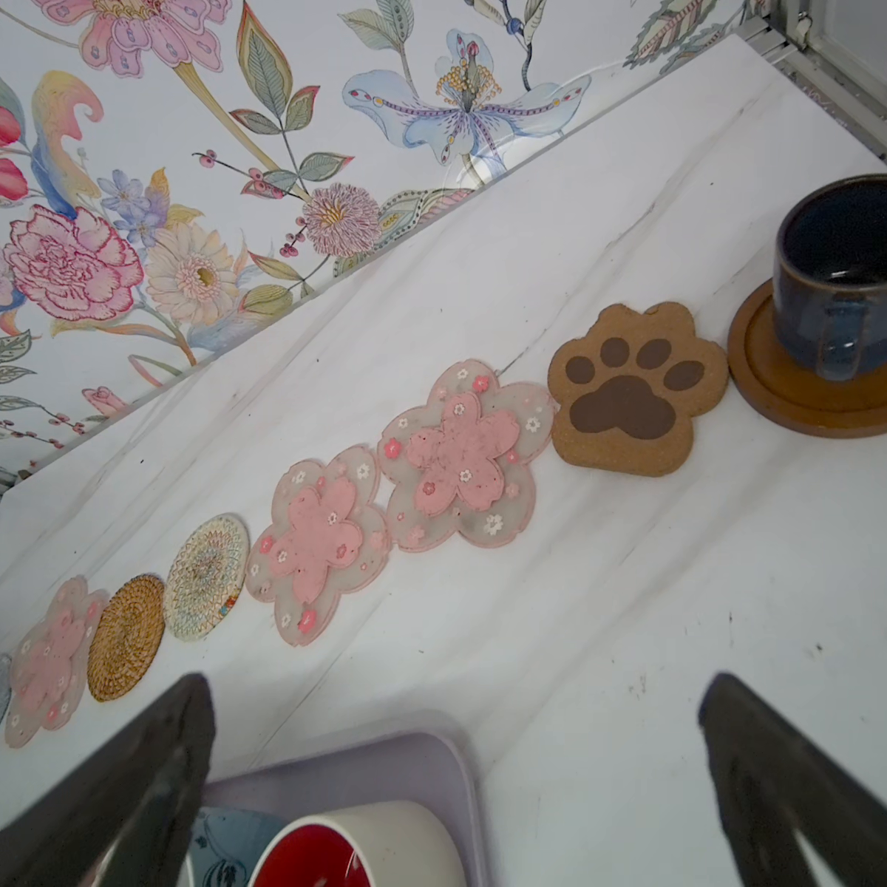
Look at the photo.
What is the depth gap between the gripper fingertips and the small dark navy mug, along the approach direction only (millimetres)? 148 millimetres
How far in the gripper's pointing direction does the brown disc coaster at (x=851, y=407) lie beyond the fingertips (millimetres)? 174 millimetres
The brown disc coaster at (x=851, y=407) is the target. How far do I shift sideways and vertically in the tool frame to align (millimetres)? right: 216 millimetres, down: 26 millimetres
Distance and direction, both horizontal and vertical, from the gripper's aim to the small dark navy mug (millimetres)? right: 179 millimetres, up: 31 millimetres
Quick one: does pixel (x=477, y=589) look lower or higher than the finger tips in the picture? higher
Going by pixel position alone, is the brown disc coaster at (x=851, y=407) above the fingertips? yes
